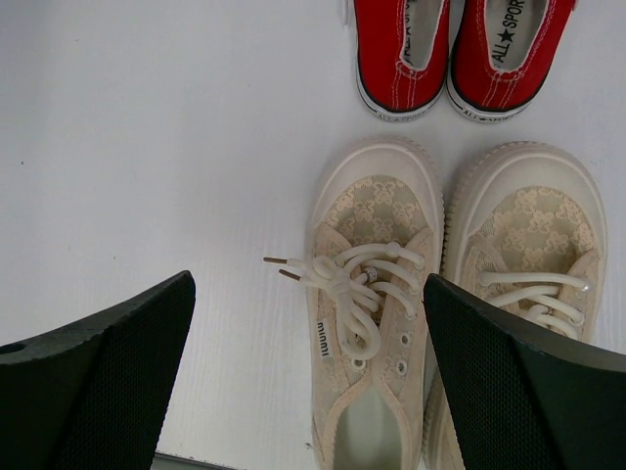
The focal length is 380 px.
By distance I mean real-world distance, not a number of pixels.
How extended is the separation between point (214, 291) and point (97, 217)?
5.03 inches

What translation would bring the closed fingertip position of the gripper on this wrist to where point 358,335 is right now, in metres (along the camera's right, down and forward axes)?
(0.028, 0.039, 0.066)

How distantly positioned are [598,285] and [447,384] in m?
0.16

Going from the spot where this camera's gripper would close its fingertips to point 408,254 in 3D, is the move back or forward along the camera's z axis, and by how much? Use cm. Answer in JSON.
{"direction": "forward", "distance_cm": 7.8}

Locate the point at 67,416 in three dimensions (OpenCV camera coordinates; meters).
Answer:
(-0.048, 0.035, 0.074)

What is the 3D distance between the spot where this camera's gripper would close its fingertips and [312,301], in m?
0.11

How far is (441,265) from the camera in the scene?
26.5cm

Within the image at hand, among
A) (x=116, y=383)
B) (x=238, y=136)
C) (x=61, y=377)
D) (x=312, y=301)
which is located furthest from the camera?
(x=238, y=136)

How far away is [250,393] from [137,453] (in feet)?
0.72

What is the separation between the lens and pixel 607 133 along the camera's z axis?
10.41 inches

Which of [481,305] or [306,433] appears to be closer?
[481,305]

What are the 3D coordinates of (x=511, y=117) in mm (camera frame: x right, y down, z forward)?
(138, -82, 266)

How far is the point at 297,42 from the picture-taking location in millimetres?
304

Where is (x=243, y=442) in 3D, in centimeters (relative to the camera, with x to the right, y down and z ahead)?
(-5.9, 17.0, 31.1)

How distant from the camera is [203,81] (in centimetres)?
31.9

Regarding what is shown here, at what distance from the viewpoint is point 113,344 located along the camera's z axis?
90 mm

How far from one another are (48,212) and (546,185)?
399mm

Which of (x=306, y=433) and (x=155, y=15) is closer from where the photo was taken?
(x=306, y=433)

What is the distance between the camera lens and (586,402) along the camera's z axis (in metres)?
0.06

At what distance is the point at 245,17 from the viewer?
1.026 feet

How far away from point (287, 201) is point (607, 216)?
0.756 feet

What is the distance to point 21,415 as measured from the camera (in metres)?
0.06

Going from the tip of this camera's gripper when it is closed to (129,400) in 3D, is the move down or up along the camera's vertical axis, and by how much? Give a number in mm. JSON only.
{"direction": "down", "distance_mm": 25}

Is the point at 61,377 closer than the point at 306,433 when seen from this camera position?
Yes

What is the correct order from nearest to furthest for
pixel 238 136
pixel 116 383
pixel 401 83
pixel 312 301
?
1. pixel 116 383
2. pixel 401 83
3. pixel 312 301
4. pixel 238 136

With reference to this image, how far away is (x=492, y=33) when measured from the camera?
263 millimetres

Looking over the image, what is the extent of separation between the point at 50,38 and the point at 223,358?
0.33m
